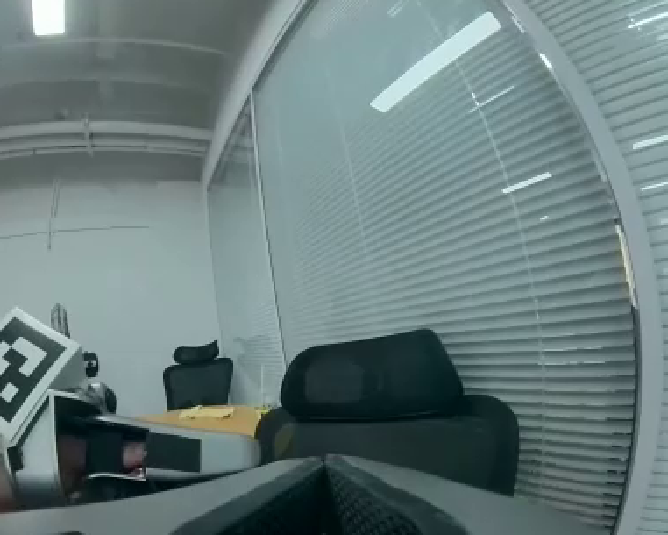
- Give me the depth of the chair at x=384, y=399.
- 17.5 in
- How far apart are the point at x=456, y=283 and the point at x=114, y=381 in real space, point to point?
- 85.9 in
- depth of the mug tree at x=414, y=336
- I can't tell, because I don't see any mug tree.
